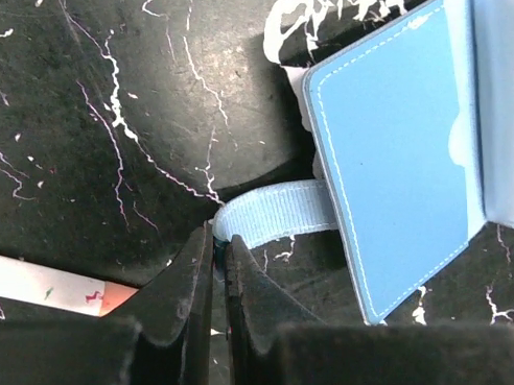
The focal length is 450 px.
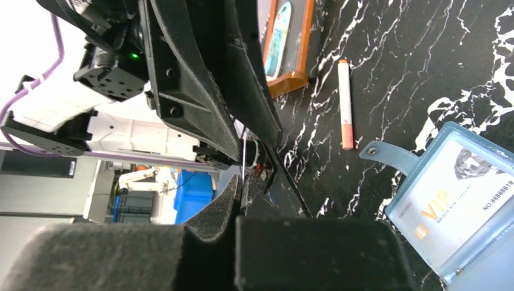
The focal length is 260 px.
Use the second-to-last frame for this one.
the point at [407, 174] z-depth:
15.6 cm
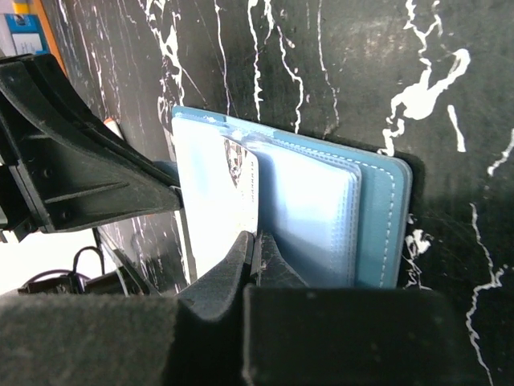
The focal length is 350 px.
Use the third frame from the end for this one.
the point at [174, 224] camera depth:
16.2 cm
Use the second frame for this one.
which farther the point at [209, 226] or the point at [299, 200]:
the point at [299, 200]
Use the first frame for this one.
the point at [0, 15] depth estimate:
11.5 cm
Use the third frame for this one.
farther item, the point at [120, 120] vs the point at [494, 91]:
the point at [120, 120]
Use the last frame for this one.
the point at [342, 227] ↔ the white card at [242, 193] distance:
5.5 cm
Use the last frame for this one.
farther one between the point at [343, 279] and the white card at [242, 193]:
the white card at [242, 193]
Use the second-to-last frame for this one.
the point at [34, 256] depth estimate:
3.0 cm
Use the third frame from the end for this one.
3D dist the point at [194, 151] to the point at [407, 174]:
7.2 cm
